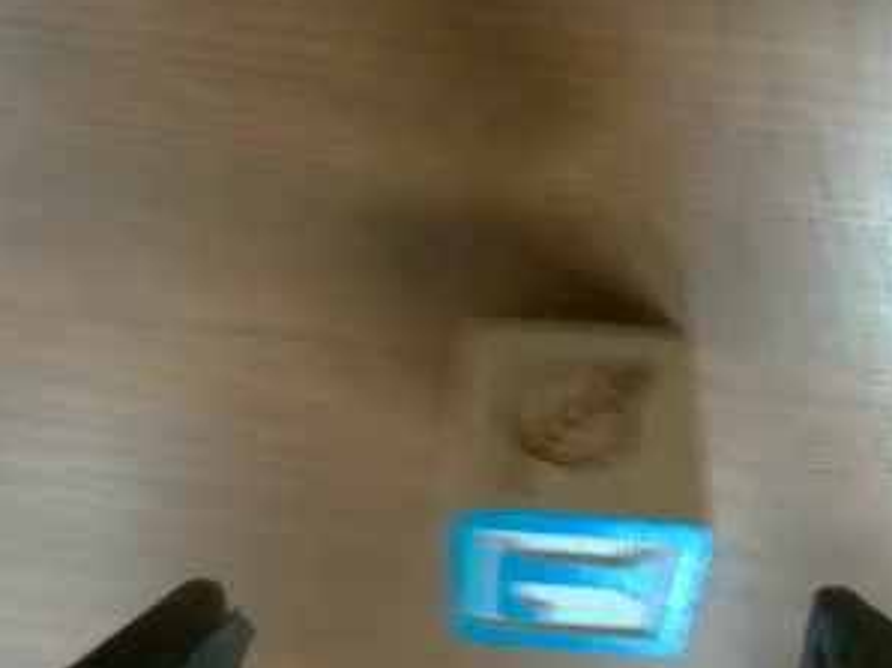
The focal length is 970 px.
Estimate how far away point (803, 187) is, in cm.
11.5
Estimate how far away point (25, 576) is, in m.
0.185
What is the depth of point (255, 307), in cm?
13.4
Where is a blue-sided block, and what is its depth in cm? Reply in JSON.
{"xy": [576, 582], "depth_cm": 11.8}
